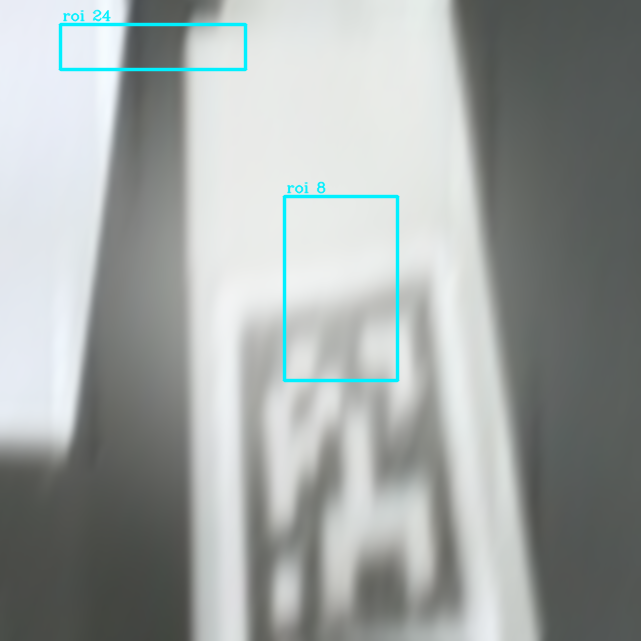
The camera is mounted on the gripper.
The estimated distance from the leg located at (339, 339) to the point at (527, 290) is 0.045 metres.
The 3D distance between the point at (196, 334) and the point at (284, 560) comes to 0.017 metres.
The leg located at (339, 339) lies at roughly 0.085 metres from the camera.
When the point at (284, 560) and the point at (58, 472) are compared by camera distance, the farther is the point at (58, 472).
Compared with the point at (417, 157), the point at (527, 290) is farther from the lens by 0.030 metres.
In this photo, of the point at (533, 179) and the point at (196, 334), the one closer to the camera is the point at (196, 334).
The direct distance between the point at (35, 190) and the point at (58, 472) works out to 0.027 metres.
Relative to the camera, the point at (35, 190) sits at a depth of 0.130 metres.
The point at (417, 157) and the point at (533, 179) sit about 0.041 metres from each other.
